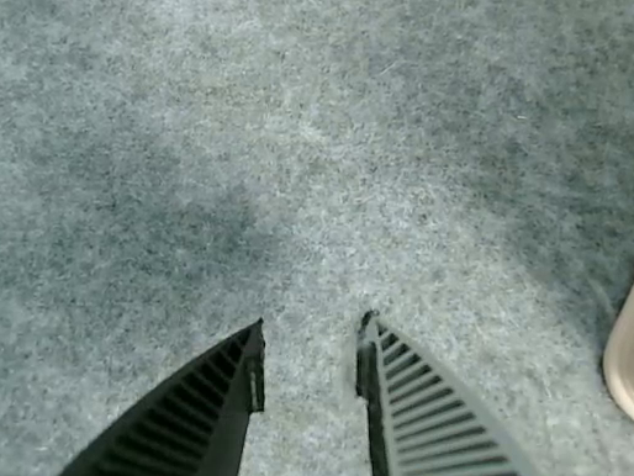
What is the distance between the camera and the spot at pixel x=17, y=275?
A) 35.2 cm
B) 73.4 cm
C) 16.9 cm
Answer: C
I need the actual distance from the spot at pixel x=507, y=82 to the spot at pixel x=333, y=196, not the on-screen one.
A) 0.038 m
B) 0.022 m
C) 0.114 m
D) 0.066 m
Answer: D
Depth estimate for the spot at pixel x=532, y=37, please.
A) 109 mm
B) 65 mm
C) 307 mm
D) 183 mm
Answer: D
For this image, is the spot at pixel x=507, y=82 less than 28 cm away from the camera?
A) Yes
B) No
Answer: A
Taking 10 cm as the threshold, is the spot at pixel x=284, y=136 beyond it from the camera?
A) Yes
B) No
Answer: A
